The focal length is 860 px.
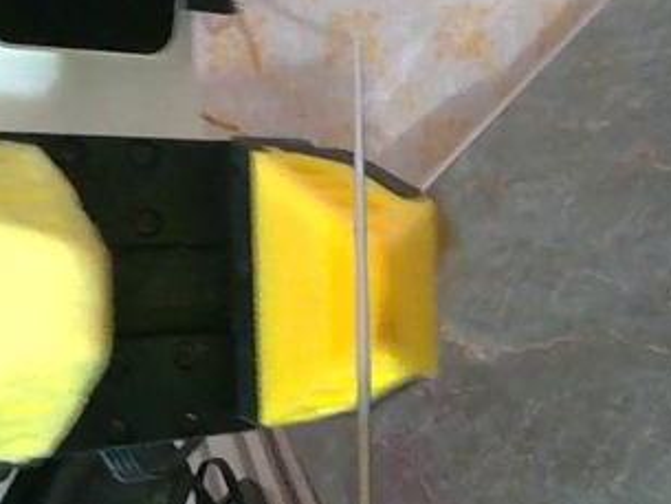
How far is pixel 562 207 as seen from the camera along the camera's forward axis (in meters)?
0.51

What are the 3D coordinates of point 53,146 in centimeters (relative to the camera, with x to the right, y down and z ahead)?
(-5.8, -2.2, 18.0)

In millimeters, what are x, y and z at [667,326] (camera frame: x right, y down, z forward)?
(152, 34, 385)

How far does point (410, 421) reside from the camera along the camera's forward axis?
1.550ft

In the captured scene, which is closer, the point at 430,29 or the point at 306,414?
the point at 306,414

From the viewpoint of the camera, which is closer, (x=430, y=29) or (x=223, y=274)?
(x=223, y=274)

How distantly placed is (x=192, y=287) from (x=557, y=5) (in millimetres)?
626

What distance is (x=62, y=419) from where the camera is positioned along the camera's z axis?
0.436ft

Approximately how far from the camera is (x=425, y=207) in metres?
0.16

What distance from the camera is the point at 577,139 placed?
1.784ft

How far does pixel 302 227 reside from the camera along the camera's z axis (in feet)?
0.51

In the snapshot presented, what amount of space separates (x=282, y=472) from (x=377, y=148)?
1.041ft

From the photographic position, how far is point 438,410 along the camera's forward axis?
0.46 metres

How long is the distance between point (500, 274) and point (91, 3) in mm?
359

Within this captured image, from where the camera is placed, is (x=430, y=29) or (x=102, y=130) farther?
(x=430, y=29)

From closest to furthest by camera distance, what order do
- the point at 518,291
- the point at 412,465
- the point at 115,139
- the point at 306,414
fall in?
1. the point at 306,414
2. the point at 115,139
3. the point at 412,465
4. the point at 518,291

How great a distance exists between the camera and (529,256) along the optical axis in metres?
0.50

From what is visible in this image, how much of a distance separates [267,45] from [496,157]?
208 mm

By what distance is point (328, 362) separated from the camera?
5.72 inches

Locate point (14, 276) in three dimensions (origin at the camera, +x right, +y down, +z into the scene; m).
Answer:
(-0.042, 0.003, 0.115)

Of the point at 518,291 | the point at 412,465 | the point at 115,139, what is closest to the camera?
the point at 115,139

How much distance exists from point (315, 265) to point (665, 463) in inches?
9.69

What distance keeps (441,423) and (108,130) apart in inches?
11.93
